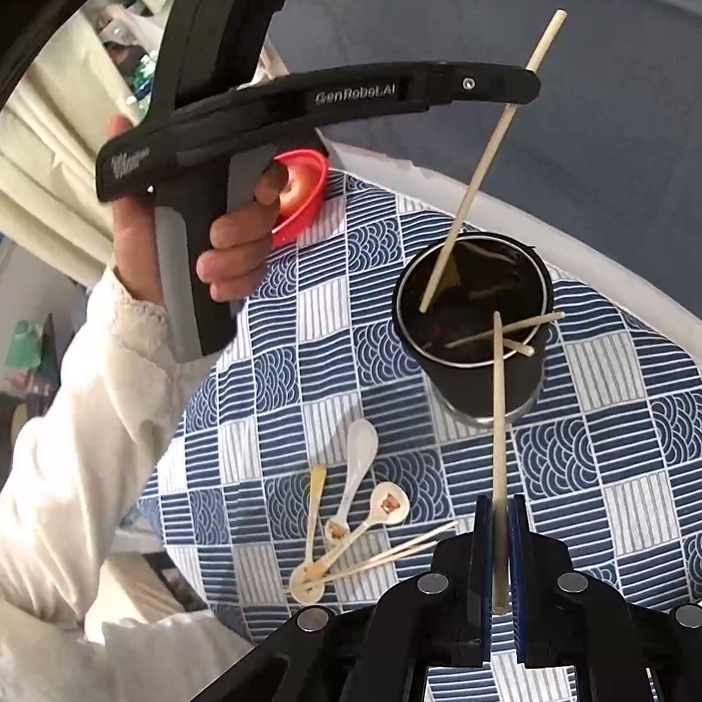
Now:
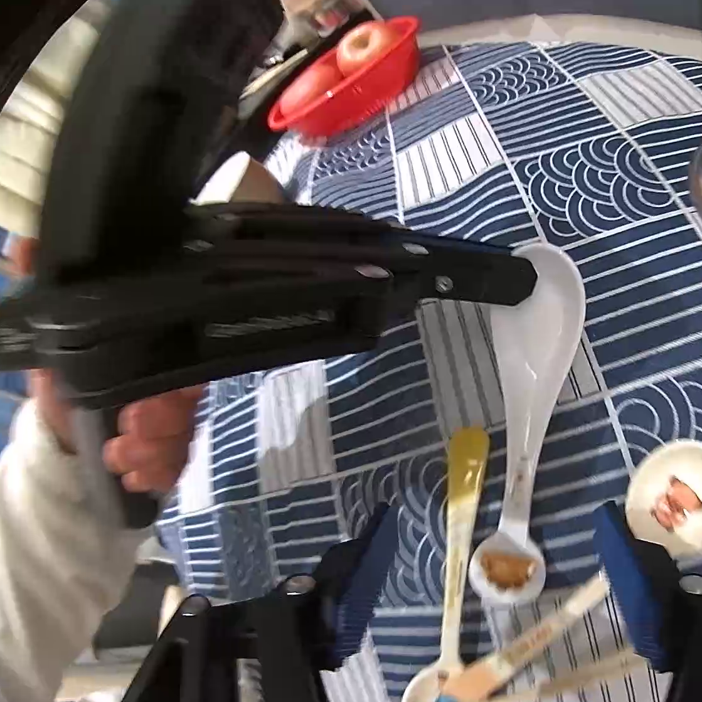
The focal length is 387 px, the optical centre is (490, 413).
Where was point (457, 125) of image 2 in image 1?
[332, 282]
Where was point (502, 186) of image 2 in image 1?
[345, 345]
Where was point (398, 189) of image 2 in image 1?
[297, 323]
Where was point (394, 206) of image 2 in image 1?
[293, 336]
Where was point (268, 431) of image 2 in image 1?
[225, 451]
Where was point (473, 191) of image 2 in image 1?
[331, 343]
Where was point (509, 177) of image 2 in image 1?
[349, 340]
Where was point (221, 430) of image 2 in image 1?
[192, 445]
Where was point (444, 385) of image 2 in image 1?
[311, 445]
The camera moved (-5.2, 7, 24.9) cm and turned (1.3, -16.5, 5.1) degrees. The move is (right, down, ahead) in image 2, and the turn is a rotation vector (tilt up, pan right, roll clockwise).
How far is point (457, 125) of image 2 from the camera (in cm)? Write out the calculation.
In image 1: (332, 282)
Lens distortion: too large to triangulate
Depth by eye: about 22.0 cm
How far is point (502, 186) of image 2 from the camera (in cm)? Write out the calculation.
In image 1: (345, 345)
Lens distortion: too large to triangulate
Depth by eye: about 19.2 cm
